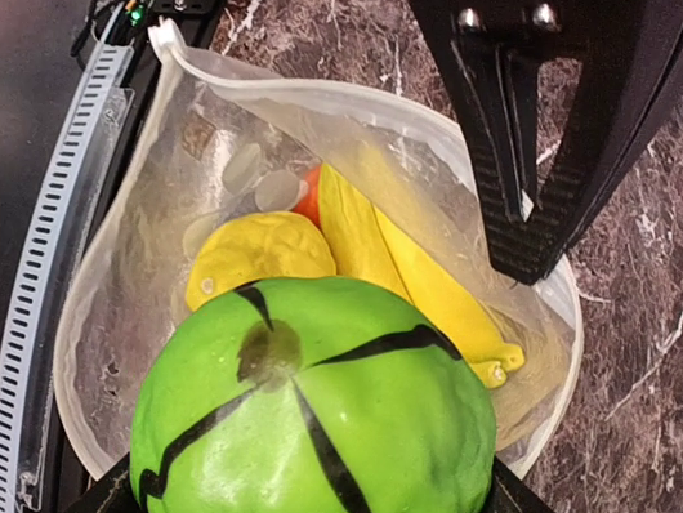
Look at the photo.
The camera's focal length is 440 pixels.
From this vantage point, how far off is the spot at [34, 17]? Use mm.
387 millimetres
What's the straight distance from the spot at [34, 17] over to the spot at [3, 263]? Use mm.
309 millimetres
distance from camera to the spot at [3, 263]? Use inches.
12.9 inches
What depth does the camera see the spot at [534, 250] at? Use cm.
10.0 centimetres
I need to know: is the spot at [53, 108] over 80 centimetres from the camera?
no
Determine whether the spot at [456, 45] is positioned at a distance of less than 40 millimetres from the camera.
no
